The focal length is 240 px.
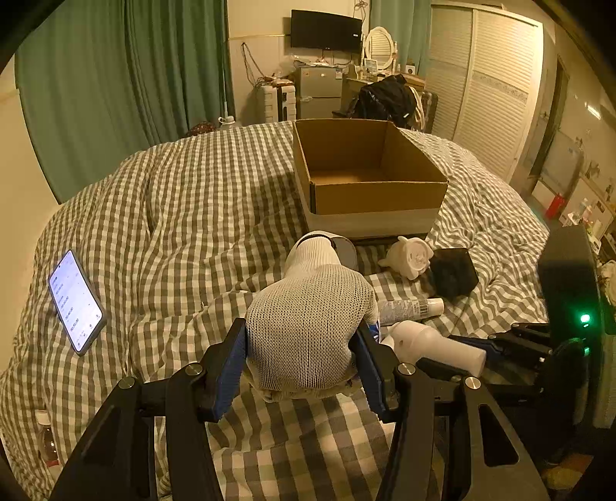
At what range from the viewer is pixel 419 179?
316 millimetres

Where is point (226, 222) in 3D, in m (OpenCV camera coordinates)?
(-0.117, -0.069, 0.372)

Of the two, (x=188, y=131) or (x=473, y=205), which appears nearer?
(x=473, y=205)

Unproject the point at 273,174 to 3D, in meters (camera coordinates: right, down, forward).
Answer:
(-0.050, -0.176, 0.443)

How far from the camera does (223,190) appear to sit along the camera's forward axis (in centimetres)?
41.7

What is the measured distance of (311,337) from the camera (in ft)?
0.328

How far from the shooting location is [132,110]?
136.0 centimetres

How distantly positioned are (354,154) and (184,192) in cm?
33.9

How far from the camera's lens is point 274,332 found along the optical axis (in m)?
0.103

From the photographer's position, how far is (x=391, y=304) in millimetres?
239

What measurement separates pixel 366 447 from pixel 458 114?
2.945 metres

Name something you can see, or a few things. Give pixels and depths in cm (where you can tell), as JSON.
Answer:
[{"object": "white knit glove", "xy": [308, 328], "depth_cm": 10.2}, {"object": "lit phone", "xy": [75, 301]}]

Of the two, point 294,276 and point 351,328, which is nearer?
point 351,328

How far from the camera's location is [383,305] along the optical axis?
0.794 ft

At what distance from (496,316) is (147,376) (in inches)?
15.24

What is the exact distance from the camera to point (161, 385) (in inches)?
2.68

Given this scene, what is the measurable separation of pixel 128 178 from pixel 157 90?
203.1 centimetres
